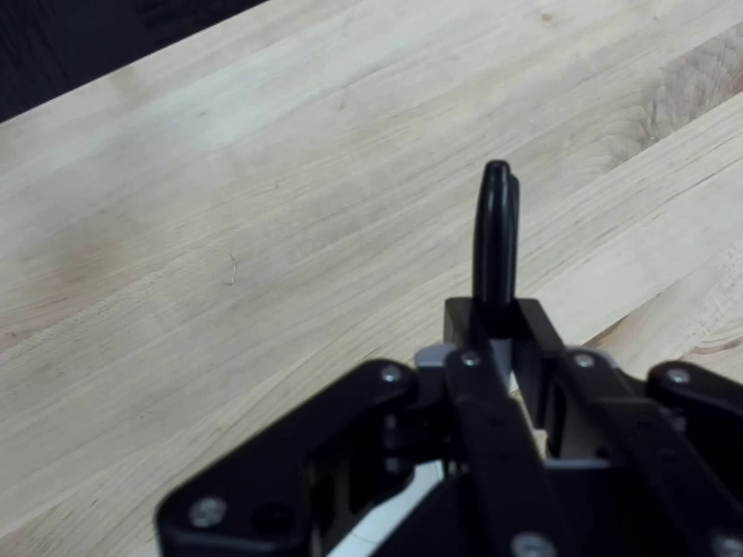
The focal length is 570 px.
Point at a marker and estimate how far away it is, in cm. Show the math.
Position in the image: (497, 232)
Edges: (491, 312), (499, 159)
Apparent size = sqrt((499 - 491)**2 + (312 - 159)**2) = 153 px
Physical size ~ 4.3 cm
Depth = focal length * physical size / apparent size = 570 * 4.3 / 153 = 16.0 cm
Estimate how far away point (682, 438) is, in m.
0.095
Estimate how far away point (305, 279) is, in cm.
32.9
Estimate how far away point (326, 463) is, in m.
0.098
